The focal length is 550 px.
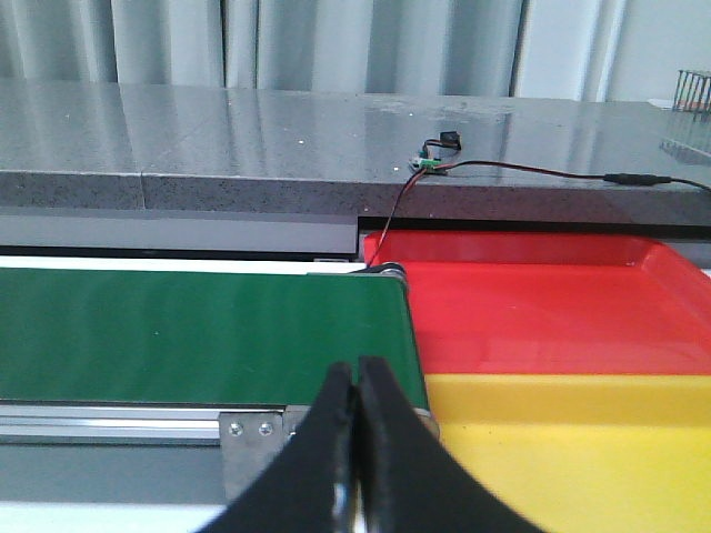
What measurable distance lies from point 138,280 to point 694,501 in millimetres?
387

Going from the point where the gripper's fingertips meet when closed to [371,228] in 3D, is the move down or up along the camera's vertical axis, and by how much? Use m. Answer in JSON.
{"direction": "up", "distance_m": 0.060}

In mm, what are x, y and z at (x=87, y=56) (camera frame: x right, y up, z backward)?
(-563, 420, -1173)

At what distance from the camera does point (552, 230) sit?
602 mm

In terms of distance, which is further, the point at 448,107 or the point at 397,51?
the point at 397,51

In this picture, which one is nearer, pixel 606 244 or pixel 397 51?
pixel 606 244

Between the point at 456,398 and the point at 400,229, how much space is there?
256 mm

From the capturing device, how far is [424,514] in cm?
6.3

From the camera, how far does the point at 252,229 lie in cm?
59.5

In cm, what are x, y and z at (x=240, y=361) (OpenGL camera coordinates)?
(-6.5, -6.3, -32.1)

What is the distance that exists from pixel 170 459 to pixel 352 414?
24.9 centimetres

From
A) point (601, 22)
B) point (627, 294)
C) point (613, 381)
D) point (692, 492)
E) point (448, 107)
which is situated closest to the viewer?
point (692, 492)

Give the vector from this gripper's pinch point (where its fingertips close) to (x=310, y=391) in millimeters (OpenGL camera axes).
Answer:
(-26, -43, -182)

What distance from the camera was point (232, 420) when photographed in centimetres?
28.7

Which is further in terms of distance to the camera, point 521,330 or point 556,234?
point 556,234

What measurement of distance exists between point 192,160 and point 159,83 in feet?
2.336

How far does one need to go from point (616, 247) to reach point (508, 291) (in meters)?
0.148

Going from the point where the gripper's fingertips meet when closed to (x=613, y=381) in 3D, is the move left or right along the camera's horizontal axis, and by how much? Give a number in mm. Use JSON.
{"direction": "right", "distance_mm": 175}

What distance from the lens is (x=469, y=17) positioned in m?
1.171

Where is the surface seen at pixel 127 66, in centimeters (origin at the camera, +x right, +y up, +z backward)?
(-47.9, 39.9, -117.5)

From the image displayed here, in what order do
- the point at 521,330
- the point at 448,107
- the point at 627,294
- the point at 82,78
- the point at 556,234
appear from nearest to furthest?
the point at 521,330
the point at 627,294
the point at 556,234
the point at 448,107
the point at 82,78

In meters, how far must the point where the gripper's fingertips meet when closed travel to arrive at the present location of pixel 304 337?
0.232

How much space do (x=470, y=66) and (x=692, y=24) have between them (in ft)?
1.442

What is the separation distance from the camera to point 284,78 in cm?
121.3

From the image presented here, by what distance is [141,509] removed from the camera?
1.036 feet

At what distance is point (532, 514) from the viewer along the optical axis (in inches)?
12.24

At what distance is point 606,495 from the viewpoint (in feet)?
1.060
